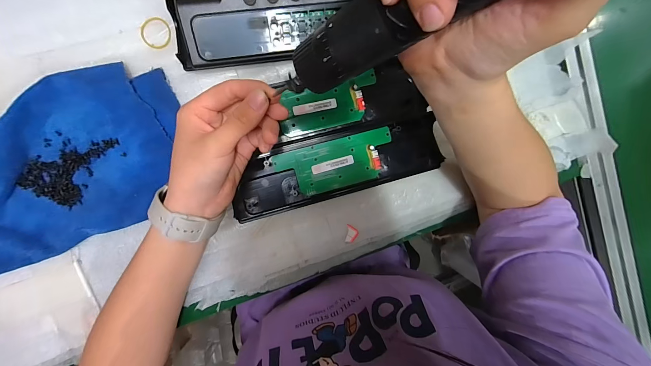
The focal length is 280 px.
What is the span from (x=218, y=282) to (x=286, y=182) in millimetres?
142

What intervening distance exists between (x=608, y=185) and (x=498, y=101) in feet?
1.178

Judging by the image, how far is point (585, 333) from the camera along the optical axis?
199 mm

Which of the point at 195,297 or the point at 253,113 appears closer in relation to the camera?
the point at 253,113

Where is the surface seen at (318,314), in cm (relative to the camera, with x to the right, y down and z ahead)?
(-0.7, 14.3, 30.0)

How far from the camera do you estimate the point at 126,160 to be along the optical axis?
0.292 meters

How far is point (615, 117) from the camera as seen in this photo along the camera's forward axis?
0.833 meters

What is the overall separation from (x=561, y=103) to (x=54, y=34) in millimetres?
581

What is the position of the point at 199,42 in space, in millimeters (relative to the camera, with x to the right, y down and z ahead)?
(-123, -138, 271)

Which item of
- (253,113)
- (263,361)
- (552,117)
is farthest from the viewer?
(552,117)

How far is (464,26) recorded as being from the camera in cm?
12.9

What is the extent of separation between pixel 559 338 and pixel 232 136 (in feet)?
0.932

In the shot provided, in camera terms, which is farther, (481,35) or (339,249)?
(339,249)

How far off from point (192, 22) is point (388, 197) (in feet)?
0.909

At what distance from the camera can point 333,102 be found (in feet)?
1.020

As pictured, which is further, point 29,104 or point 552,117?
point 552,117

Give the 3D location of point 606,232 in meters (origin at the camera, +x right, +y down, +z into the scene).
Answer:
(0.397, 0.070, 0.391)

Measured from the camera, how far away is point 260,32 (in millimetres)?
277

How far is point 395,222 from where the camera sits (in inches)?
13.67

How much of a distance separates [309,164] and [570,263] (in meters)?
0.257

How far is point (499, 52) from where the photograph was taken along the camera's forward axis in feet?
0.405

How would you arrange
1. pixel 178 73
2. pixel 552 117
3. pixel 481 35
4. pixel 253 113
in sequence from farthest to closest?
pixel 552 117, pixel 178 73, pixel 253 113, pixel 481 35

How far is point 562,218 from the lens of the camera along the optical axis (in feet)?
0.862
